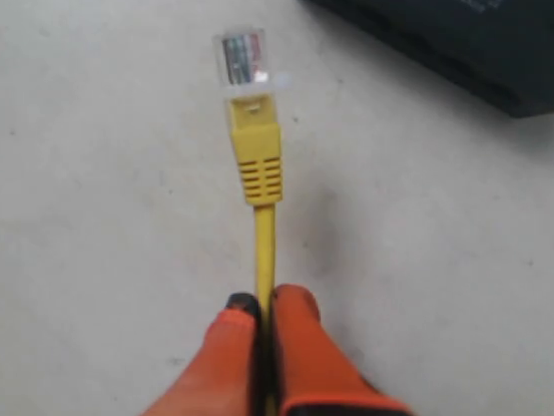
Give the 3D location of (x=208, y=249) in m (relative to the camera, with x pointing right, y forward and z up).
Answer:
(-0.023, 0.163, -0.014)

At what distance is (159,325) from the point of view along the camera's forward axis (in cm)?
16.5

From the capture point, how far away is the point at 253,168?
0.113m

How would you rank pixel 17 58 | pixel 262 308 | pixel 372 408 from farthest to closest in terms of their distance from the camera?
pixel 17 58 > pixel 262 308 > pixel 372 408

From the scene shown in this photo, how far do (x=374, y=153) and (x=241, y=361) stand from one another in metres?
0.094

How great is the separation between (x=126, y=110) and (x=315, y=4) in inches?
2.73

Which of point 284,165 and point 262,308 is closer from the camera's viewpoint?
point 262,308

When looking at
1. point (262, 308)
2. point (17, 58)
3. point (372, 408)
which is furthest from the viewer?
point (17, 58)

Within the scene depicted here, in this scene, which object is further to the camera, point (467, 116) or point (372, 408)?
point (467, 116)

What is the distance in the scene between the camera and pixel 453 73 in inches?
5.93

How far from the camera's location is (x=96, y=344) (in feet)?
0.542

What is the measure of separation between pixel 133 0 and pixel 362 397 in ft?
0.456

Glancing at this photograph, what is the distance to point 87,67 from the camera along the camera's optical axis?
0.159m

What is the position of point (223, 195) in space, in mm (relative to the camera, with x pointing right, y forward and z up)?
(-17, 161, 4)

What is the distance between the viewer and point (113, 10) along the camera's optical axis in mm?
157

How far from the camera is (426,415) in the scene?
0.546 feet

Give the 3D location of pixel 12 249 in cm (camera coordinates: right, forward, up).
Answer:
(-8.8, 16.3, -1.4)

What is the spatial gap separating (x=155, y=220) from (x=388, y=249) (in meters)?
0.077

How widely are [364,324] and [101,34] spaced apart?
12.7 cm

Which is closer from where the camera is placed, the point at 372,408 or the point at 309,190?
the point at 372,408

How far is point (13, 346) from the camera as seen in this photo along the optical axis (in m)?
0.166

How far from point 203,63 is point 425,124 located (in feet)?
0.241

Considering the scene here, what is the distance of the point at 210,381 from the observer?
3.12 inches
